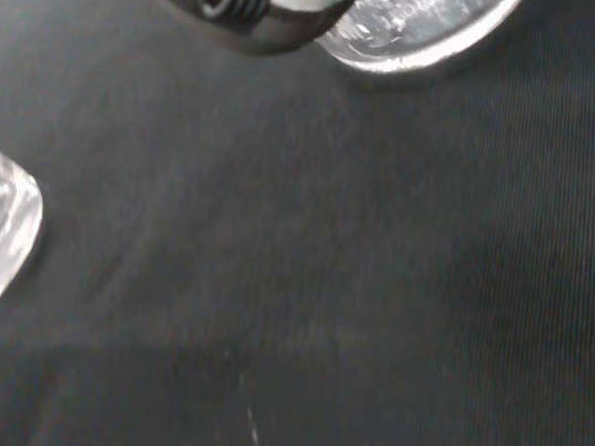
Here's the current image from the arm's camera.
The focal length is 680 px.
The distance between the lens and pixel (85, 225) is 207 mm.
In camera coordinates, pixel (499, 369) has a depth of 114 mm.
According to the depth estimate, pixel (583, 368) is 107 mm from the camera.
